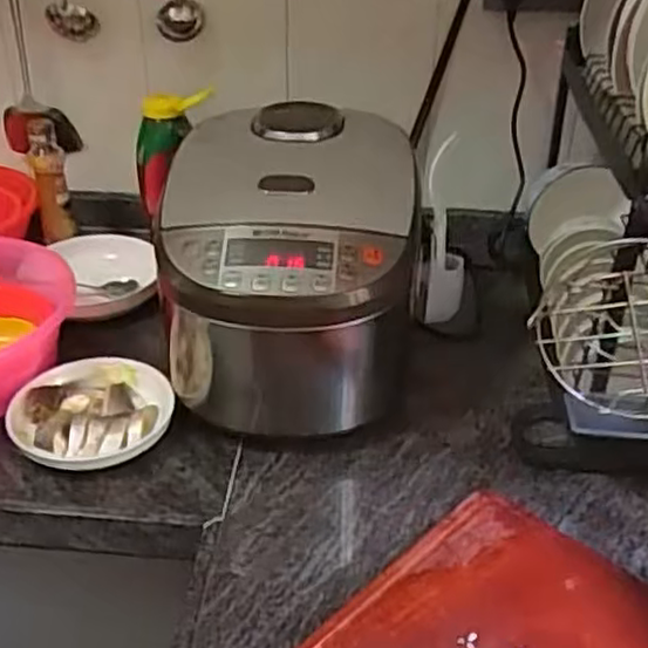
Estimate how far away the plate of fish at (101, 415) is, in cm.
85.1
